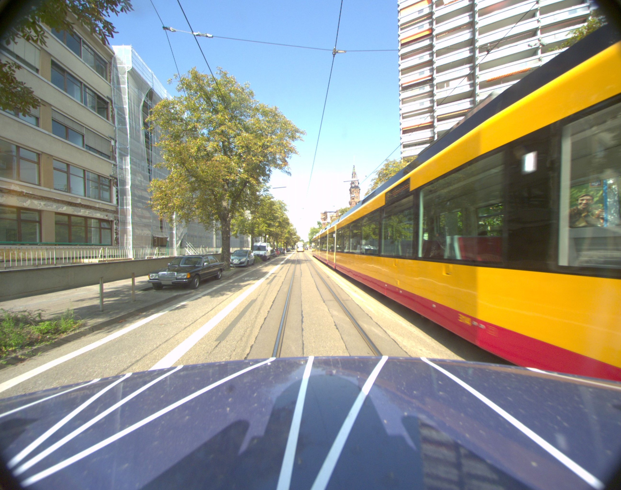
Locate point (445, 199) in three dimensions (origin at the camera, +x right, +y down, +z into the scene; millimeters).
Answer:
(2128, -769, 3477)

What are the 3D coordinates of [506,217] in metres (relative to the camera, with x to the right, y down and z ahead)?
(4.27, -0.66, 4.77)

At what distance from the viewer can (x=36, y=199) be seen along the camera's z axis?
50.3 ft

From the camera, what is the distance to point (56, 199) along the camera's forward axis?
16.5 metres

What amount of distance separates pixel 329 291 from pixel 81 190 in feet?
79.4

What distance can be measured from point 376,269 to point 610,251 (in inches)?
161

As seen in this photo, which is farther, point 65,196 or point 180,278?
point 65,196

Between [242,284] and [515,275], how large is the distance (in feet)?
32.9

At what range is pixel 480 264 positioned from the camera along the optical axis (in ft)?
11.9

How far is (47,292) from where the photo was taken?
7.98 m

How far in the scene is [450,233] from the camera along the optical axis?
6.46 m

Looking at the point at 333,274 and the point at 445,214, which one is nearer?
the point at 445,214

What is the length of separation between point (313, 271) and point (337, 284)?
5.36 metres

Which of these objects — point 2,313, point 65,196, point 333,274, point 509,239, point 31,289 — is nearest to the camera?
point 509,239

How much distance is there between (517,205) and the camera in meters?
4.65

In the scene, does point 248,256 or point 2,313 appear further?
point 248,256

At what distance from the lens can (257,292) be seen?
334 inches

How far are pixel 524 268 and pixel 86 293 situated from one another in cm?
1266

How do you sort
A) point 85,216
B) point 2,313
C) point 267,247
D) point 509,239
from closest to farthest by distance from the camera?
point 509,239 → point 2,313 → point 85,216 → point 267,247

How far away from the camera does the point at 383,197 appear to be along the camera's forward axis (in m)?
5.55

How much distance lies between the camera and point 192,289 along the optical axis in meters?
8.99

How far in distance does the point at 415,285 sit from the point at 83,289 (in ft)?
42.2

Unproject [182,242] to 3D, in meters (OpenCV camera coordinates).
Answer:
(-18.28, -0.64, 30.96)
